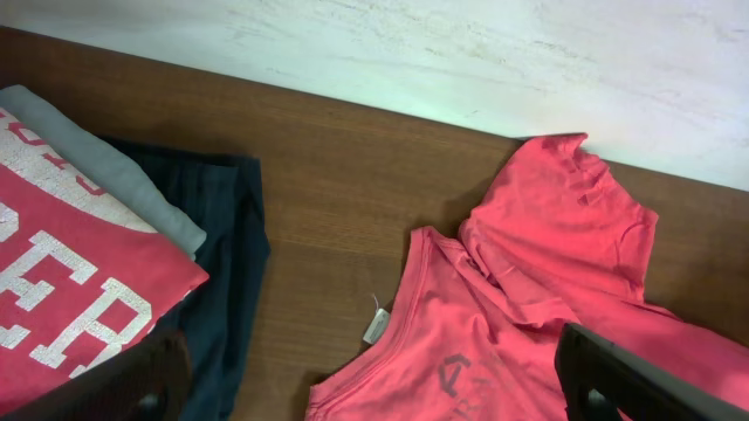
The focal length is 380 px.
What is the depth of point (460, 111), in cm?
37.4
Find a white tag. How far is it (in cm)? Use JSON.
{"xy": [376, 329], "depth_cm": 34.4}
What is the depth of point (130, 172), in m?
0.254
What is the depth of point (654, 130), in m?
0.365
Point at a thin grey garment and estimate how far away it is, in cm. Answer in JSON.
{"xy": [97, 159], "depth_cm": 24.5}
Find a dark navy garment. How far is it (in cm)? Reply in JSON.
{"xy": [208, 185], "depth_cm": 28.6}
